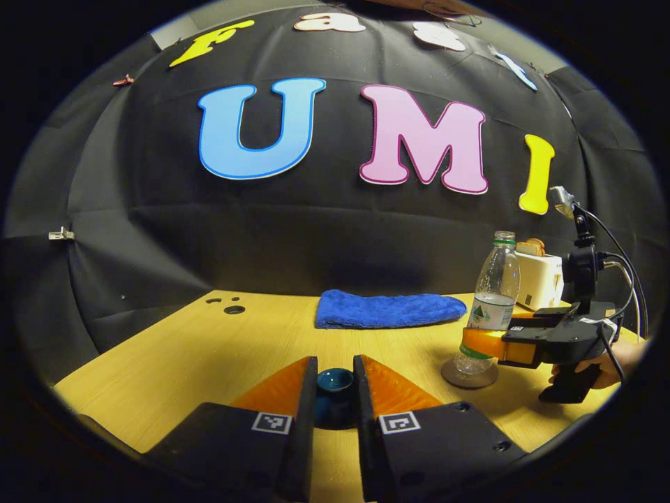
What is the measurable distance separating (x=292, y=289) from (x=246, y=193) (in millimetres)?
302

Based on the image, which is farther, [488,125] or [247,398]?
[488,125]

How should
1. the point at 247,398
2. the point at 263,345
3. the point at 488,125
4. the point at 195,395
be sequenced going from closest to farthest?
the point at 247,398 → the point at 195,395 → the point at 263,345 → the point at 488,125

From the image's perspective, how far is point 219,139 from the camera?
1.300ft

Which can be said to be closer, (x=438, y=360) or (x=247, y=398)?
(x=247, y=398)

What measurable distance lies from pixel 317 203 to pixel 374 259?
0.20 m

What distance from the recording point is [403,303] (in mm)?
509

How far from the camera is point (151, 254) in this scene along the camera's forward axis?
0.49m

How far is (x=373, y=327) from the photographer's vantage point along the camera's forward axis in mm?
416

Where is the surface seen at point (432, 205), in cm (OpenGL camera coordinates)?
(23.2, 12.4, -48.1)

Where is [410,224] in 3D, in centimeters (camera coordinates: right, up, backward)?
(17.9, 7.2, -49.7)

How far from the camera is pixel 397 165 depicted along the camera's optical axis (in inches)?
17.68

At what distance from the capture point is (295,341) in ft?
1.20

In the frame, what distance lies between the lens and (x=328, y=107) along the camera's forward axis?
408 millimetres

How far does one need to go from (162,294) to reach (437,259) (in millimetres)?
824

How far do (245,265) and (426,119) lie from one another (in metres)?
0.62

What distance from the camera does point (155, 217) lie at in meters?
0.46
